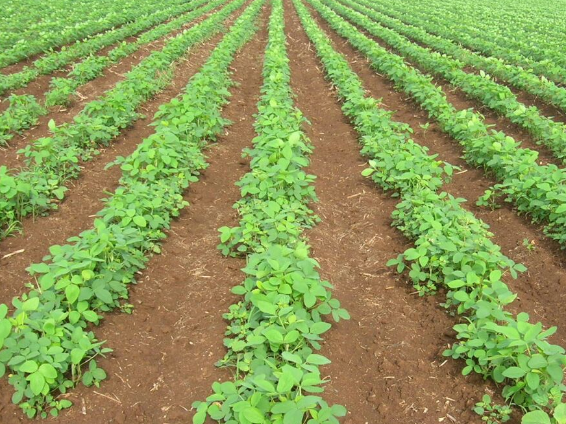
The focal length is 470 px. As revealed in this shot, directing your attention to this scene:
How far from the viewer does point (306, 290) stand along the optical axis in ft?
11.3

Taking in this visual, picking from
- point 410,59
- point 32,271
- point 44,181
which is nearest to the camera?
point 32,271

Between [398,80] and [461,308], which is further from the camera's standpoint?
[398,80]

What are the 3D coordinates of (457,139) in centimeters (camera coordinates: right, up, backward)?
(294, 122, -771)

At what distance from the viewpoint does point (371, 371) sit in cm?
343

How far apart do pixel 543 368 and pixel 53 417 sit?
315 cm

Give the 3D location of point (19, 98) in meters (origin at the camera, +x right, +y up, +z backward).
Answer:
(-4.45, 1.92, -8.67)

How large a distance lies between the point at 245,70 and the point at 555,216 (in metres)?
9.77

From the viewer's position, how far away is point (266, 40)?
17651 millimetres

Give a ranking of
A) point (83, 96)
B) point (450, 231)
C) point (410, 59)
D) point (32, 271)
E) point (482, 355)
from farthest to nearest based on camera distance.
1. point (410, 59)
2. point (83, 96)
3. point (450, 231)
4. point (32, 271)
5. point (482, 355)

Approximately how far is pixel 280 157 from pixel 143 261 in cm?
214

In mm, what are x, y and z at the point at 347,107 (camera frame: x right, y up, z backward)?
(1260, 2005, -9087)

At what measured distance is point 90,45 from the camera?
14.3m

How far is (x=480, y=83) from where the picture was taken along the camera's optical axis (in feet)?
31.2

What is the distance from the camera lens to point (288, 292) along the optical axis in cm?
349

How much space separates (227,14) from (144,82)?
15.6 meters

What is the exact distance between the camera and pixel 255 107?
10055 millimetres

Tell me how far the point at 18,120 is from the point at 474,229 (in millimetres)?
7279

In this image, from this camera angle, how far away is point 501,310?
329cm

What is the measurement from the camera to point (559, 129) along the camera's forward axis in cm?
694

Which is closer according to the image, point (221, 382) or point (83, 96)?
point (221, 382)

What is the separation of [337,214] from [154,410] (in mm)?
3354

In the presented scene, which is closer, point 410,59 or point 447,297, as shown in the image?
point 447,297
